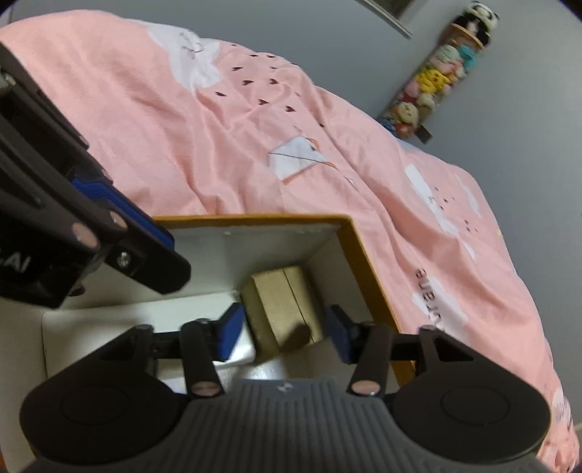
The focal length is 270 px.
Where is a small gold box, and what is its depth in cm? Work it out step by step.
Position in the image: (279, 306)
Opposite edges: (270, 270), (292, 351)
Apparent size = sqrt((292 - 270)^2 + (351 - 270)^2) = 84 px
Physical size: about 5.8 cm
Depth = focal length * physical size / apparent size = 270 * 5.8 / 84 = 18.6 cm
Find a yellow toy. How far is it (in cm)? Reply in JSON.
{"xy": [431, 81], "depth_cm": 134.1}
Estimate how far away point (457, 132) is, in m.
1.46
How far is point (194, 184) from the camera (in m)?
0.23
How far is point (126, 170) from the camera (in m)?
0.17
